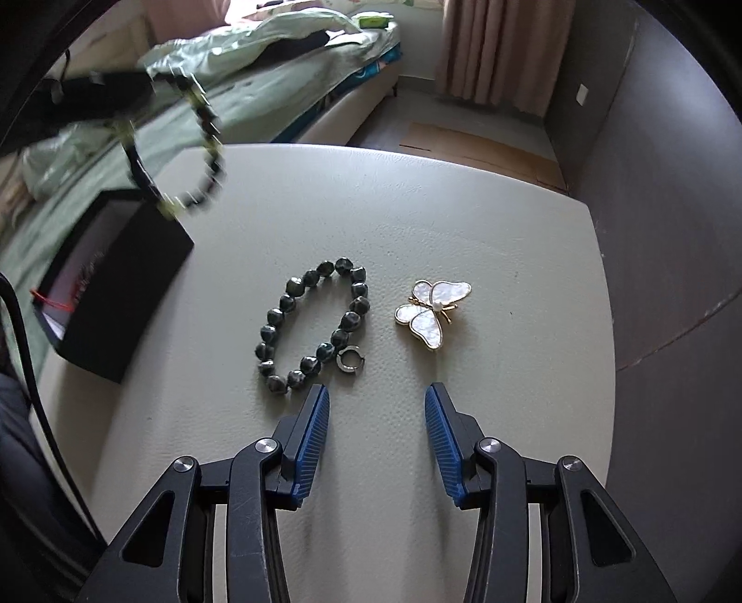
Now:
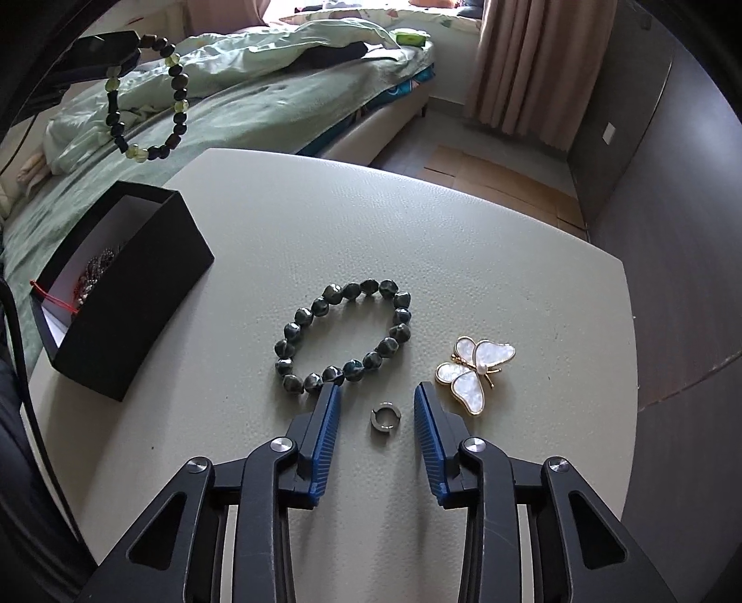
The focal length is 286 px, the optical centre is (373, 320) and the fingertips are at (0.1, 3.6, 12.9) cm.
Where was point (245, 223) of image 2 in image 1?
[221, 211]
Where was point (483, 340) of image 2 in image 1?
[439, 281]
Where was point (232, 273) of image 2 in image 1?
[211, 256]
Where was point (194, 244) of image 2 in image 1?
[174, 234]
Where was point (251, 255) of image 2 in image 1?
[227, 238]
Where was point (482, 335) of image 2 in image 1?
[438, 278]
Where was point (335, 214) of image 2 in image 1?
[303, 192]
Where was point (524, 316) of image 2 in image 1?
[483, 259]
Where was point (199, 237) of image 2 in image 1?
[178, 227]
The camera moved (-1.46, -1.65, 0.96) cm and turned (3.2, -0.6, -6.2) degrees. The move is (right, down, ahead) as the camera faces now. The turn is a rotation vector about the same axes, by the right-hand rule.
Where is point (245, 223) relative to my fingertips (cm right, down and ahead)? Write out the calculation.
Same point in image 1: (221, 211)
Lens distortion: too large to triangulate
Depth by eye ~ 18.4 cm
Right of the camera ~ -9.3 cm
Down from the camera ~ -7.0 cm
Offset = (right, down, depth) - fingertips = (-9.3, -7.0, 18.4) - (0.1, 3.6, 12.9) = (-9.4, -10.6, 5.5) cm
If I closed now, would that point be between the fingertips? no
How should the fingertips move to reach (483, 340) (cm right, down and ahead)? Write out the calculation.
Same point in image 1: (439, 281)
Lens distortion: too large to triangulate
Depth by eye ~ 13.9 cm
Right of the camera ~ 5.7 cm
Down from the camera ~ 1.1 cm
Offset = (right, down, depth) - fingertips = (5.7, 1.1, 13.9) - (0.1, 3.6, 12.9) = (5.6, -2.5, 1.0) cm
If I closed now, would that point be between the fingertips? no
